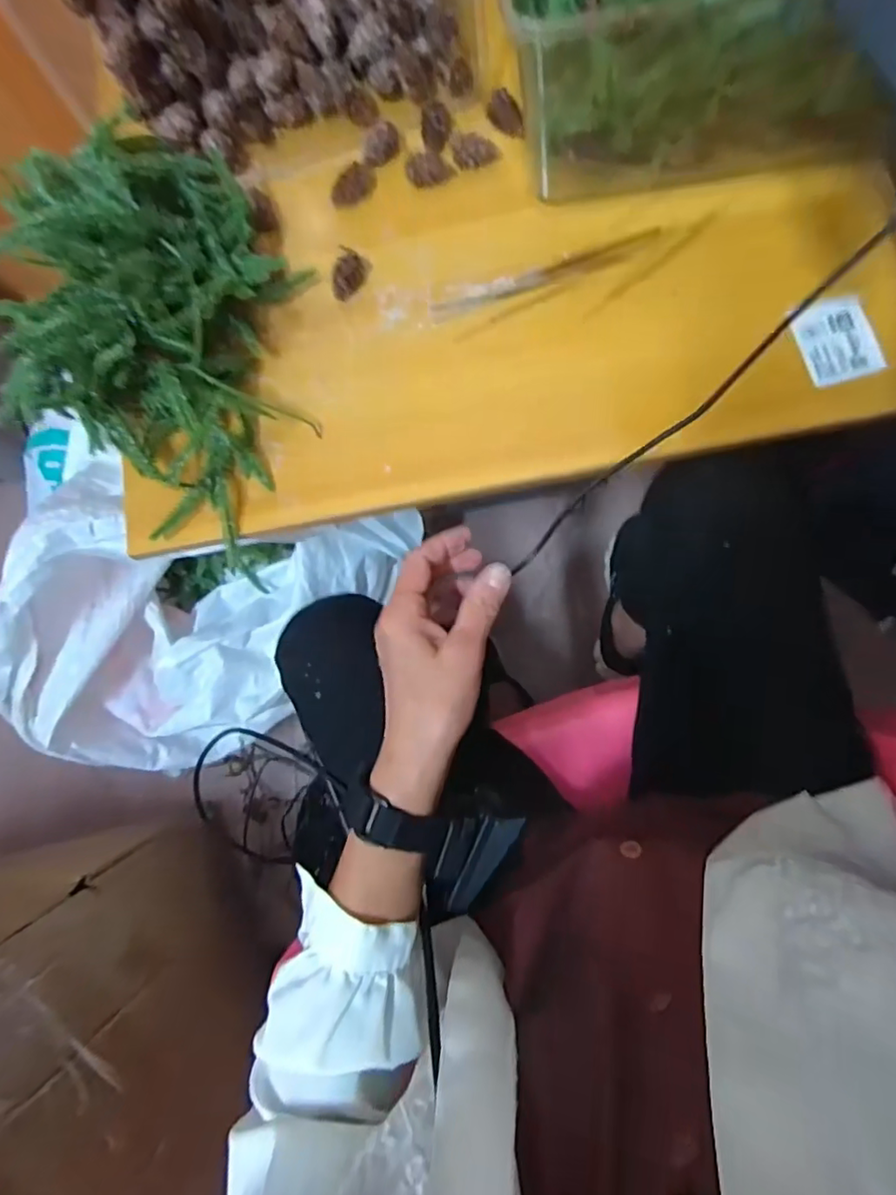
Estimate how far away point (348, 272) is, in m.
0.443
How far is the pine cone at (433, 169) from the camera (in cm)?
45.9
